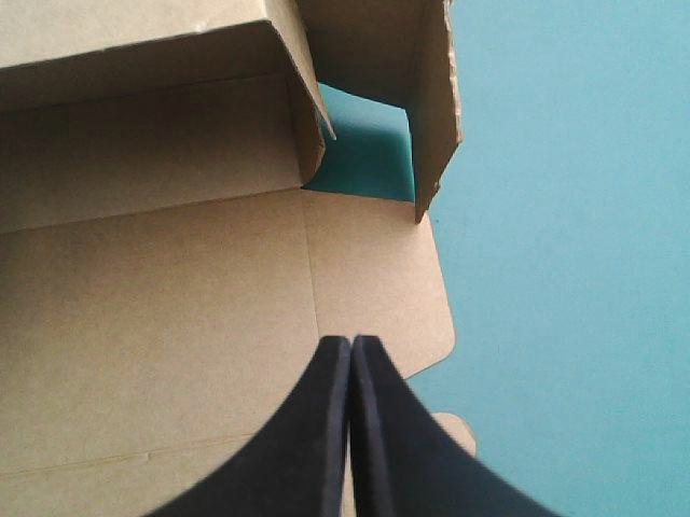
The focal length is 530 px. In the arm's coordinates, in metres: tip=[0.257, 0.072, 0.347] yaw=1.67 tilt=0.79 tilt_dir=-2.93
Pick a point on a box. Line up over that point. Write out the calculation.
Box: at (176, 279)
Where the gripper would land: (383, 438)
Error right in the picture ≈ -0.153 m
Error up in the picture ≈ 0.109 m
Picture right, in the arm's axes = (cos(yaw), sin(yaw)) = (cos(1.67), sin(1.67)) = (-0.099, 0.995)
Picture up, in the arm's axes = (-sin(yaw), cos(yaw)) = (-0.995, -0.099)
Move = error right * picture right + error up * picture up = -0.153 * (-0.099, 0.995) + 0.109 * (-0.995, -0.099) = (-0.093, -0.163) m
New position = tip + move = (0.257, 0.072) + (-0.093, -0.163) = (0.164, -0.091) m
Distance to move = sqrt((-0.093)^2 + (-0.163)^2) = 0.188 m
Already lined up (within 0.02 m)? 0.188 >= 0.02, so no
